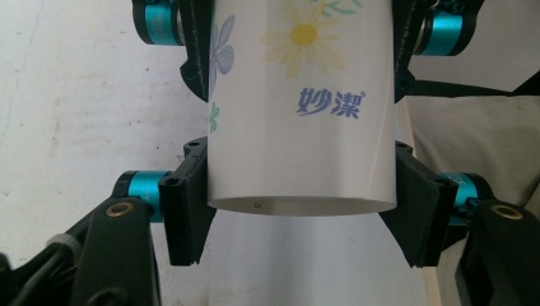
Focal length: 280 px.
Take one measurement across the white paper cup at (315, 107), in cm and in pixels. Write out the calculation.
Physical size: about 4.7 cm
Opposite edges: (210, 107), (392, 107)
Size in the image = 392 - 210 = 182 px
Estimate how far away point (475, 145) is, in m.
0.327
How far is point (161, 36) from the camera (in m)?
0.097
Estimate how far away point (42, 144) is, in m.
0.202
